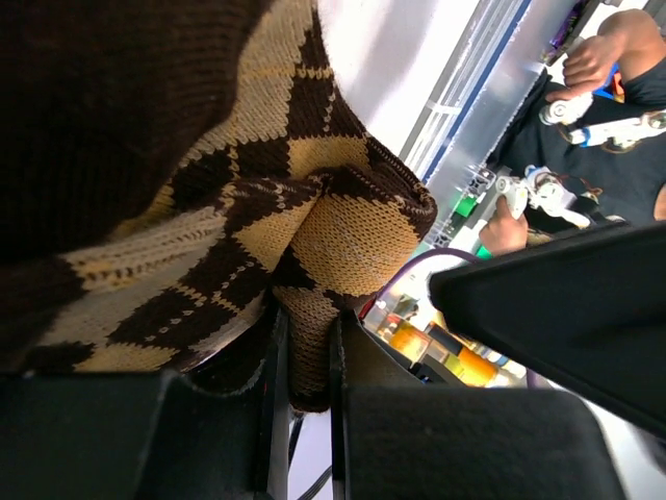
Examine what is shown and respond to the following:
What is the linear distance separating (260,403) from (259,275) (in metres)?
0.040

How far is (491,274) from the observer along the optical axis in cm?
10.4

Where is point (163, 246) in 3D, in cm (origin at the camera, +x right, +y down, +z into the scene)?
(-2.8, -0.1, 6.7)

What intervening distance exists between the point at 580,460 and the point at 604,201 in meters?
0.989

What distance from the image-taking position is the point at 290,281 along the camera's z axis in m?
0.116

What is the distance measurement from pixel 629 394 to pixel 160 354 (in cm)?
10.9

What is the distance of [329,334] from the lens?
0.118 metres

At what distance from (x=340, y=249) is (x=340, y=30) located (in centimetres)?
5.5

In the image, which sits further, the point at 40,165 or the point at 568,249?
the point at 568,249

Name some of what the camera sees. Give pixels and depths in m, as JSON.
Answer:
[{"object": "argyle sock", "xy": [343, 240], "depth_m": 0.109}]

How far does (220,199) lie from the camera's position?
0.075 metres

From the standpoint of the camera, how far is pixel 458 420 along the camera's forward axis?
0.032 m

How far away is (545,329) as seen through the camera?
0.329 ft

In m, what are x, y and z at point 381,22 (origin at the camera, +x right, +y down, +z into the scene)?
(0.014, -0.066, 0.116)

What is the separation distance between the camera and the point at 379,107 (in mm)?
152

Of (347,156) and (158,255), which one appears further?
(347,156)

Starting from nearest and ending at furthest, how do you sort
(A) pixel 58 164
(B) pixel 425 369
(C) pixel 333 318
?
(A) pixel 58 164, (C) pixel 333 318, (B) pixel 425 369

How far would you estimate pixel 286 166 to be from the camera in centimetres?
9.7
